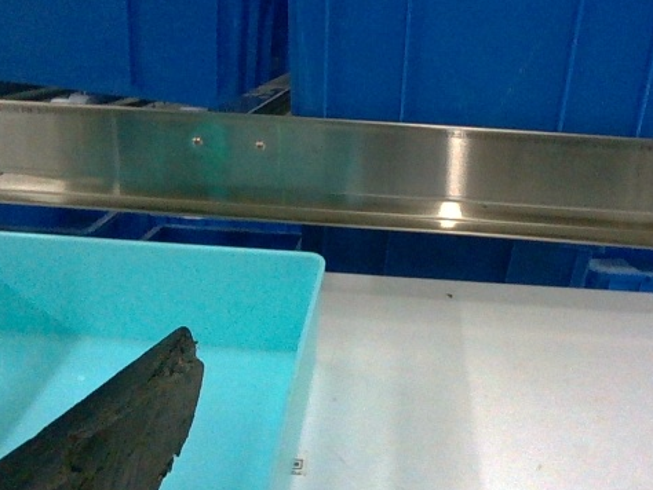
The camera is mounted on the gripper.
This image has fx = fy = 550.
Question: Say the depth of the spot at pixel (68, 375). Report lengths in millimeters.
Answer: It's 465 millimeters away.

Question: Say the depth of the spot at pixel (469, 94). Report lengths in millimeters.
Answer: It's 456 millimeters away.

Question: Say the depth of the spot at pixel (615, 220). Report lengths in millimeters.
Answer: It's 478 millimeters away.

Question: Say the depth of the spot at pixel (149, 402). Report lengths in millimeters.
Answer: It's 85 millimeters away.

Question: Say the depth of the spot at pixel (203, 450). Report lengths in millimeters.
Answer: It's 403 millimeters away.

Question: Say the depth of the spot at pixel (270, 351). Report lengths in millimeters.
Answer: It's 480 millimeters away.

